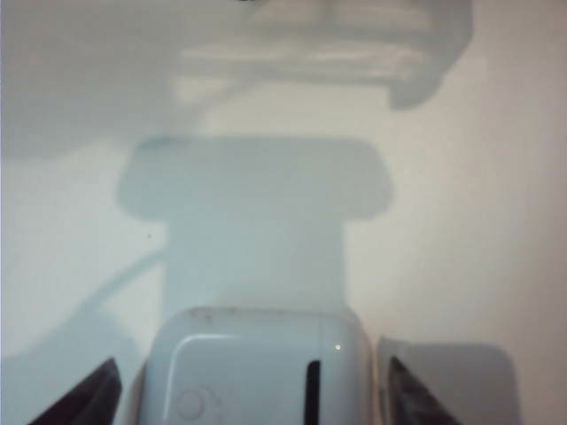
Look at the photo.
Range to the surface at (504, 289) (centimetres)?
About 11.7 centimetres.
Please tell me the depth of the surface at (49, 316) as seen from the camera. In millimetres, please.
About 112 millimetres.
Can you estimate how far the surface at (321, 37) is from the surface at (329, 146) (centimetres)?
I get 4.0 centimetres.
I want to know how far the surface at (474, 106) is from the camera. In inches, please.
I'd say 5.2 inches.
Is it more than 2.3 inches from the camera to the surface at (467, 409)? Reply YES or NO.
YES
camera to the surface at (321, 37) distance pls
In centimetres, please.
Depth: 13.7 centimetres.
